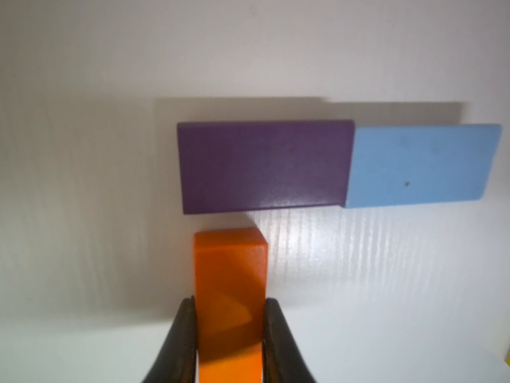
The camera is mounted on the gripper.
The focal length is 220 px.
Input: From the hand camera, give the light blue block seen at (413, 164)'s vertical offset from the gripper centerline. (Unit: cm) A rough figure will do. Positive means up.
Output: +6
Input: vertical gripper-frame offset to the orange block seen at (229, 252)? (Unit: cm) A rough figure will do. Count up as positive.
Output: +3
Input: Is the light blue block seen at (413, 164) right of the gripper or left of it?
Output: right
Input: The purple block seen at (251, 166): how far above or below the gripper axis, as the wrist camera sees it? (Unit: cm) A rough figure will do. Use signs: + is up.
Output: +6
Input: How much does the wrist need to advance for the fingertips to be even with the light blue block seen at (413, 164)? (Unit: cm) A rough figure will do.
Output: 1
